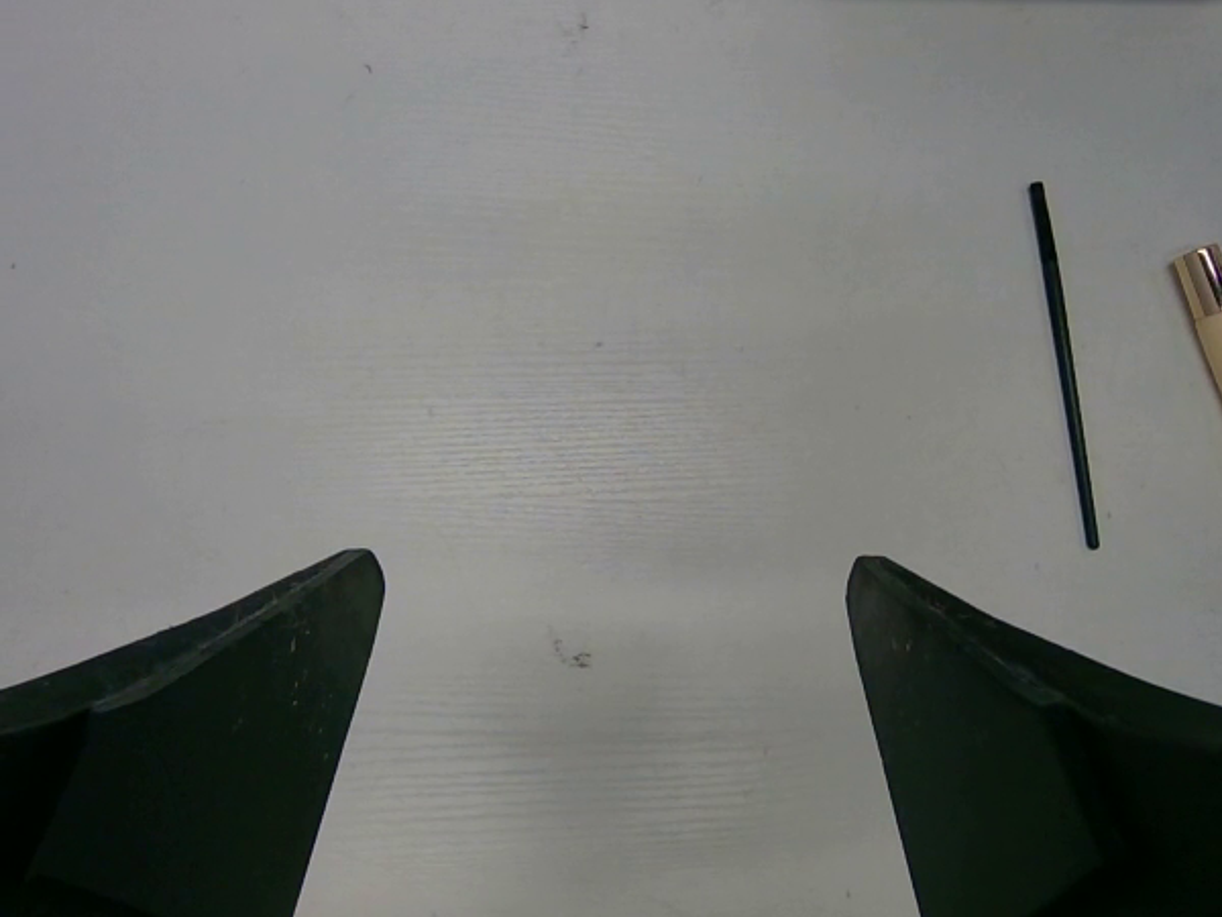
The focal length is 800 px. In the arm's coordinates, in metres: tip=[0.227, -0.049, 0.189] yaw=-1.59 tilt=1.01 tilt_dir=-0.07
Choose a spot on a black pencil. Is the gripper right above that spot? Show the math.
Black pencil: at (1039, 188)
Spot straight below the gripper: (601, 575)
Error right in the image ~ 0.192 m
Error up in the image ~ 0.170 m
Image right, in the arm's axes = (cos(yaw), sin(yaw)) = (cos(-1.59), sin(-1.59)) = (-0.019, -1.000)
Image up, in the arm's axes = (-sin(yaw), cos(yaw)) = (1.000, -0.019)
Move = error right * image right + error up * image up = 0.192 * (-0.019, -1.000) + 0.170 * (1.000, -0.019) = (0.166, -0.195) m
Target = tip + move = (0.227, -0.049) + (0.166, -0.195) = (0.393, -0.244) m
Length of the move = sqrt(0.166**2 + (-0.195)**2) = 0.256 m
Lined up (within 0.02 m)? 0.256 >= 0.02, so no
